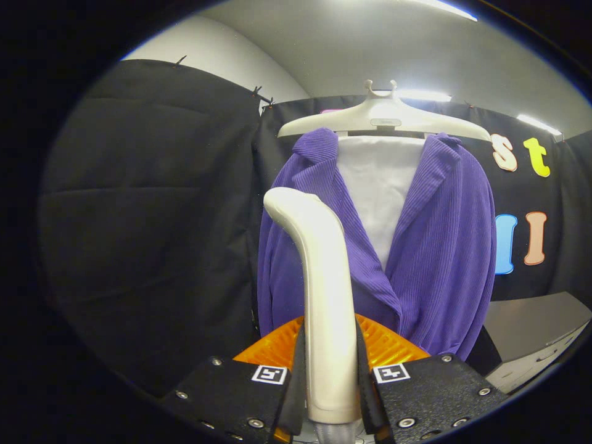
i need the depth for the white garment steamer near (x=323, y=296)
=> Somewhere near 4.2 inches.
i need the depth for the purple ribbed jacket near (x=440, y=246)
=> Somewhere near 7.8 inches.
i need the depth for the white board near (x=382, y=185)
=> Somewhere near 9.8 inches.
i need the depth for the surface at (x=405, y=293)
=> Somewhere near 8.2 inches.
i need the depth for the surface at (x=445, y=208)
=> Somewhere near 7.9 inches.
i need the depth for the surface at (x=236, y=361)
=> Somewhere near 2.6 inches.
